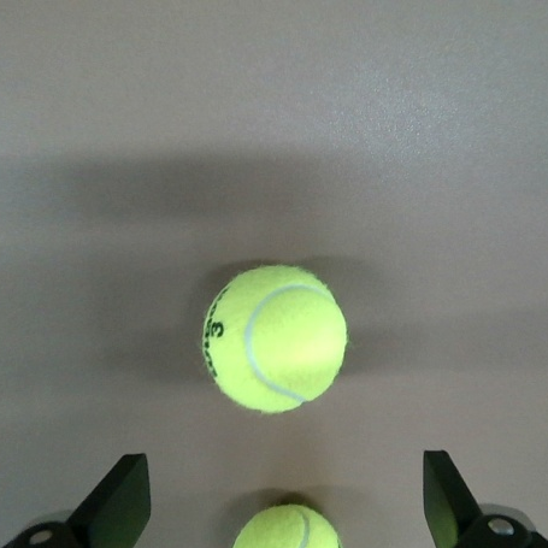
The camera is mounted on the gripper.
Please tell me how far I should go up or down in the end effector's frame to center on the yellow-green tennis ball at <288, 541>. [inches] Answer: down by 3.3
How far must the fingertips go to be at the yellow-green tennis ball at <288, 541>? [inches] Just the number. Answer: 4.5
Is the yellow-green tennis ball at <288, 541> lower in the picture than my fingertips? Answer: yes
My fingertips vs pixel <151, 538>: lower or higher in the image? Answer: higher
